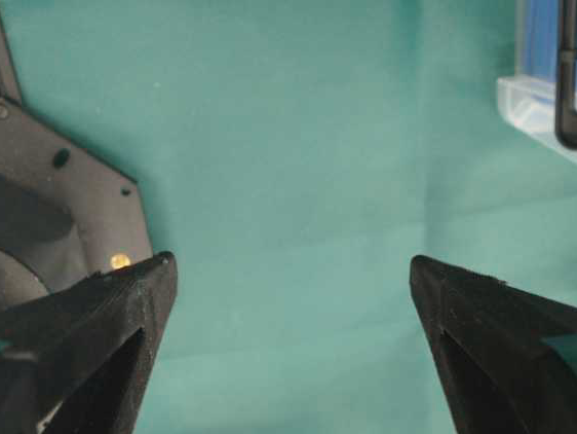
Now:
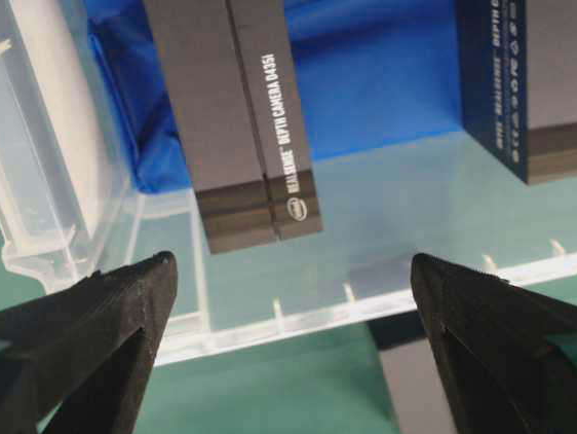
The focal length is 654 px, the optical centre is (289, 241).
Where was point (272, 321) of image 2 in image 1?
out of view
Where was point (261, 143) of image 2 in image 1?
out of view
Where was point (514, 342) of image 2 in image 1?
on the gripper
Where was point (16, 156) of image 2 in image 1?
out of view
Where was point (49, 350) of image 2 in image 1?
on the gripper
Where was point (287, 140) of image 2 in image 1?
out of view
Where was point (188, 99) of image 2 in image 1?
out of view
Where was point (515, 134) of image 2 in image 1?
out of view
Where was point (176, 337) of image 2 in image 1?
out of view
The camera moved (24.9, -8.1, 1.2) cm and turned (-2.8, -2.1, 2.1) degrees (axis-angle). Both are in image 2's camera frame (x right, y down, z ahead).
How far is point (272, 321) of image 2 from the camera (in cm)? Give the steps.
Same point in image 1: out of view, so can't triangulate
Depth by eye ≈ 27.0 cm
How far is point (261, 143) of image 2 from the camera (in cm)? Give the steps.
Same point in image 1: out of view, so can't triangulate
Depth by eye ≈ 28.1 cm
